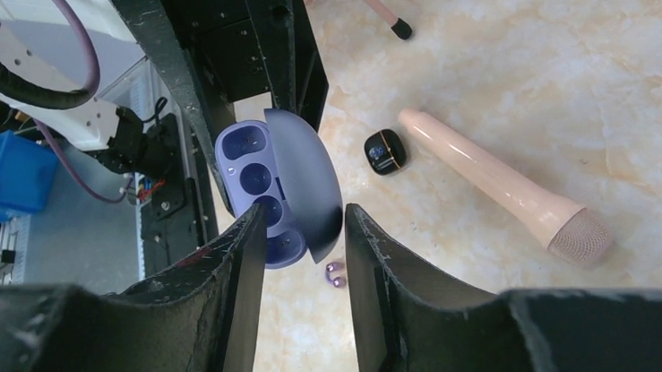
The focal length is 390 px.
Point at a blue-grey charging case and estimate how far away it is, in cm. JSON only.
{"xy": [272, 157], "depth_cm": 16.0}
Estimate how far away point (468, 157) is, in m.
0.39
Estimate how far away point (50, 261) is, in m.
0.77
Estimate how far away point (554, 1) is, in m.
0.43
